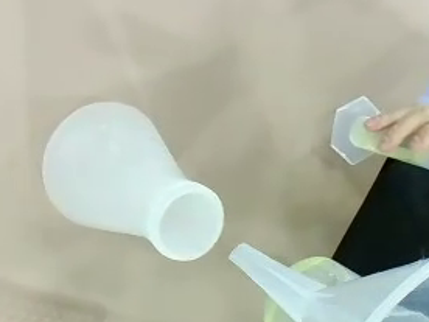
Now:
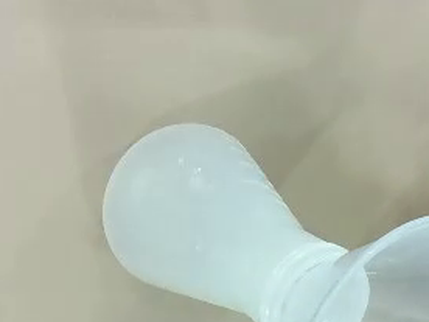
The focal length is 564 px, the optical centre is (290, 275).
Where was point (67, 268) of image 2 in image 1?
[13, 207]
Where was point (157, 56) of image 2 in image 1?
[93, 51]
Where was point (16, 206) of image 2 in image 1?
out of view
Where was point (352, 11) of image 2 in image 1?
[245, 23]
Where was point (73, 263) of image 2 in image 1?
[18, 204]
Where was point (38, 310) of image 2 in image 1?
out of view
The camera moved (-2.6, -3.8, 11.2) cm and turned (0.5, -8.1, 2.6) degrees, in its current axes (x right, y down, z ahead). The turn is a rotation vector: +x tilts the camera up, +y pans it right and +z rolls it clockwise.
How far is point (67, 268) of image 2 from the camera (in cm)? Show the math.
In image 1: (13, 207)
Lens distortion: too large to triangulate
Depth ≈ 33.0 cm
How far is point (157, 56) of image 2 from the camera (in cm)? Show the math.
In image 1: (93, 51)
Lens distortion: too large to triangulate
Depth ≈ 31.2 cm
